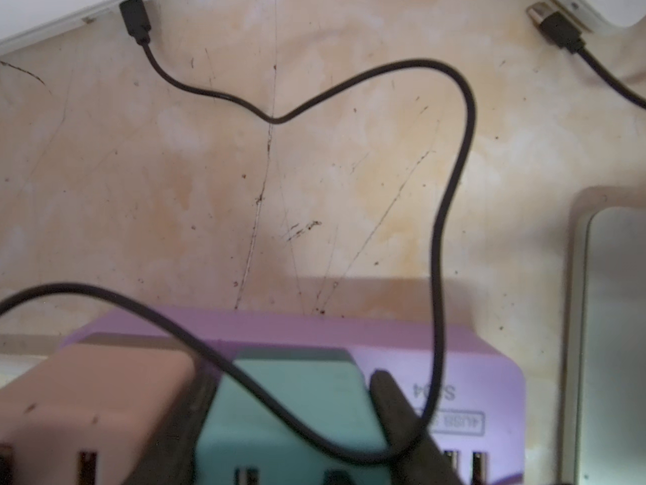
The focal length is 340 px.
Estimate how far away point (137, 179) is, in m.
0.145
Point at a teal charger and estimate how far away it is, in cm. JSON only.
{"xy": [256, 464], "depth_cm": 6.6}
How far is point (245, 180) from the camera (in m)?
0.145
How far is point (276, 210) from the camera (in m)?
0.144
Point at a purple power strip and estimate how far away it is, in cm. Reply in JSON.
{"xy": [480, 418], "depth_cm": 11.2}
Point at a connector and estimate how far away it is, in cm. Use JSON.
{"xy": [557, 28], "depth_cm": 13.8}
